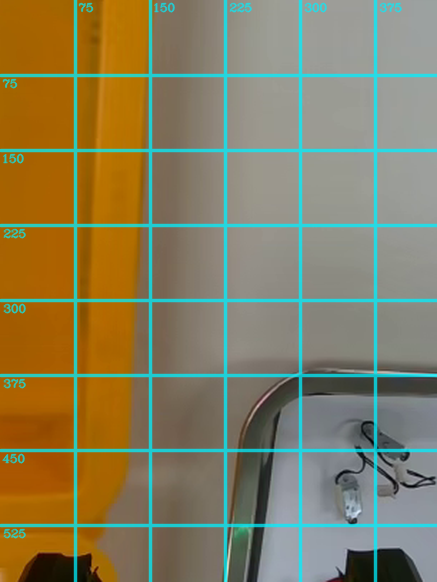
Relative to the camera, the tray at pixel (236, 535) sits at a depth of 27.1 cm.
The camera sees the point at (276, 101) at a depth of 26.4 cm.
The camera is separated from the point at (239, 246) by 27.4 cm.
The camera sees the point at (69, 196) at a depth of 25.4 cm.
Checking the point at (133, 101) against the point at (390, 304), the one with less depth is the point at (133, 101).
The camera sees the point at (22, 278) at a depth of 25.7 cm.
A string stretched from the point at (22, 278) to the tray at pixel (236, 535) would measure 16.0 cm.
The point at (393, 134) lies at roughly 27.7 cm from the camera.
